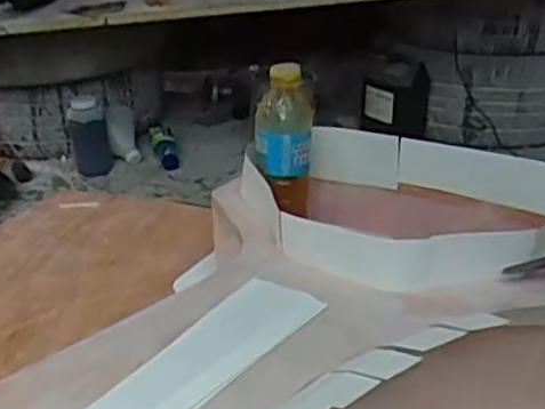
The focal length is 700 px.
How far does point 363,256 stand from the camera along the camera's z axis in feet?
2.04

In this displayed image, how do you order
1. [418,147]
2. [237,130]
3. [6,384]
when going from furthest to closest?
[237,130] > [418,147] > [6,384]

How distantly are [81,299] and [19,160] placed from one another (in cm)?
110.1

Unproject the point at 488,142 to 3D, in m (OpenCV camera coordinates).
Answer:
(0.546, -0.157, 1.843)

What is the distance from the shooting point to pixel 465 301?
1.967 ft

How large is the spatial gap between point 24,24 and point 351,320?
3.871 ft

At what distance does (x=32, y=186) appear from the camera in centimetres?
172.8

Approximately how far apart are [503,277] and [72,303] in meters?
0.49

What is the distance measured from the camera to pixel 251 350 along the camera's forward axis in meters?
0.53

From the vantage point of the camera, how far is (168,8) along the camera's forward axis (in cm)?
148.0

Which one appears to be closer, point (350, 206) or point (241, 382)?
point (241, 382)

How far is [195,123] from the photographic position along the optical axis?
205.4 centimetres

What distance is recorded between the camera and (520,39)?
181.2cm

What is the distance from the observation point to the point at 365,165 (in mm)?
817

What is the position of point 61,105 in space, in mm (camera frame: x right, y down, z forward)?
(-536, -251, 1744)

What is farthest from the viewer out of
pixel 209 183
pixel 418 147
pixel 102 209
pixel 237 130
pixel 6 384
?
pixel 237 130

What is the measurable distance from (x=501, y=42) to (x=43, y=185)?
1.19 metres

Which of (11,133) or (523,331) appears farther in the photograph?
(11,133)

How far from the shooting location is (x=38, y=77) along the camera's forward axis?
179.2 centimetres

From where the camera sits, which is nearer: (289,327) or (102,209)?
(289,327)

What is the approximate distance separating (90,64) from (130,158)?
0.839 ft

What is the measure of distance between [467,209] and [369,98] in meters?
1.07

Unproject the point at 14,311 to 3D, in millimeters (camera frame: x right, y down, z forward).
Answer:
(-305, 127, 805)
